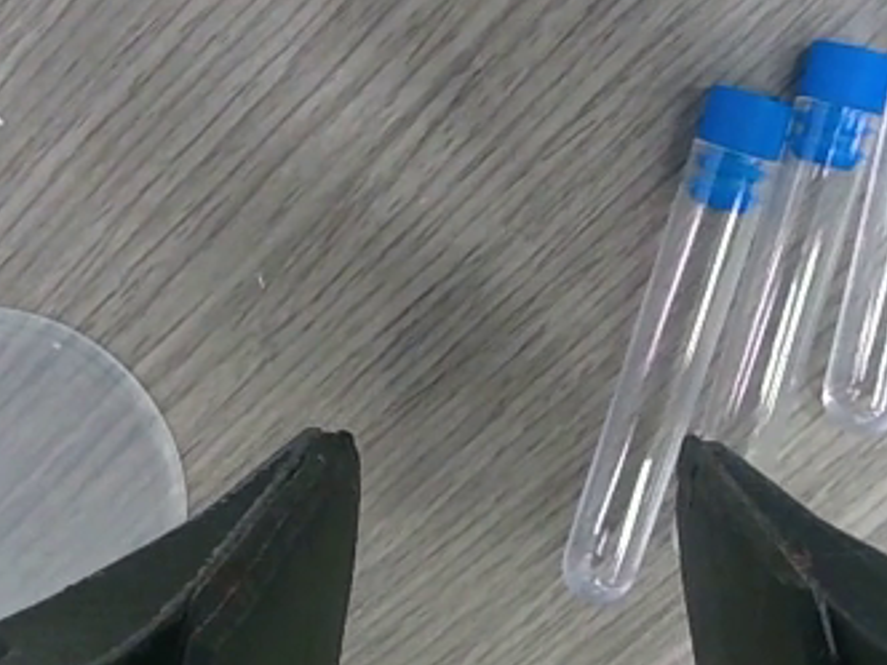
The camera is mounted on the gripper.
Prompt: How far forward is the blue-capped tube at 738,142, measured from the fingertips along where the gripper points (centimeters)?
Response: 4 centimeters

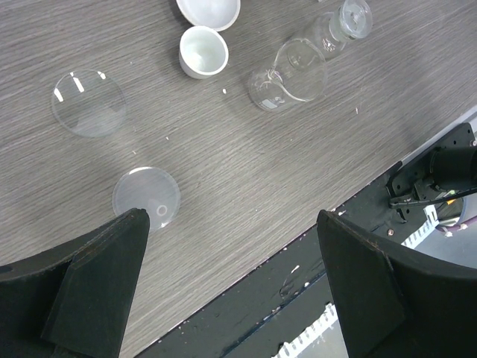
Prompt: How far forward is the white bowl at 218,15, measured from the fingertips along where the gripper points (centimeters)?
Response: 24 centimeters

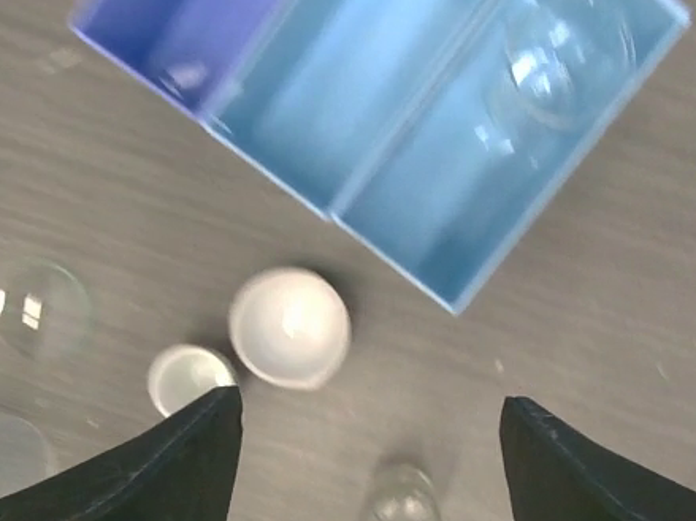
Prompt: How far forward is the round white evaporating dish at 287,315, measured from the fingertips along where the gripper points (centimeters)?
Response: 15 centimeters

